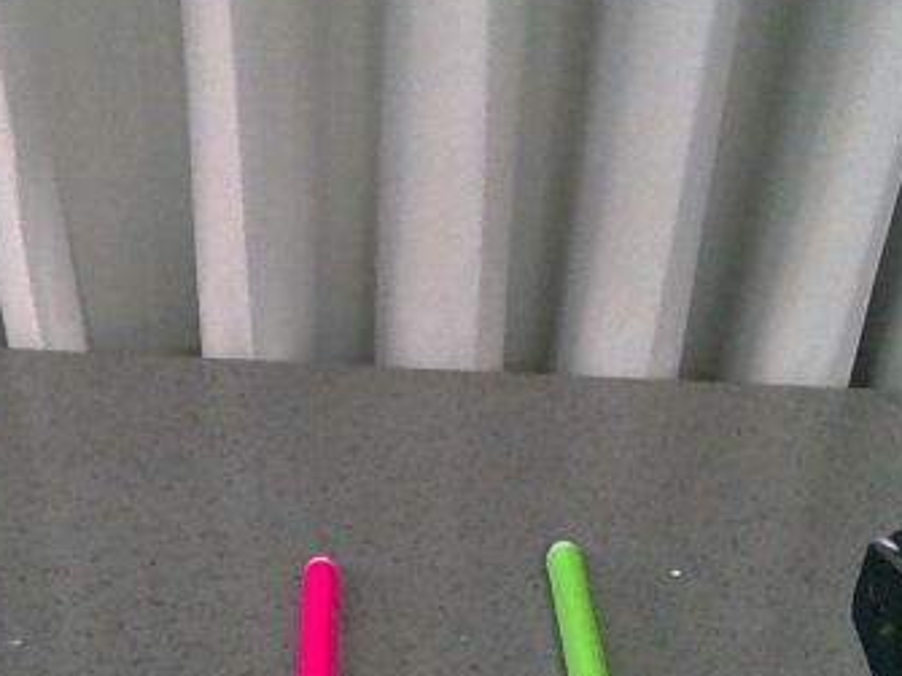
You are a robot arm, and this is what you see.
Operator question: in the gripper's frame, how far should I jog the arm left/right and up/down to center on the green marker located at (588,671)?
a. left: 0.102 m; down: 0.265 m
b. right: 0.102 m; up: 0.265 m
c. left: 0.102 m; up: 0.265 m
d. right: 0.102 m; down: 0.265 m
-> d. right: 0.102 m; down: 0.265 m
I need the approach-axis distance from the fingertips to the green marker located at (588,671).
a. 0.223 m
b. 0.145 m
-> a. 0.223 m
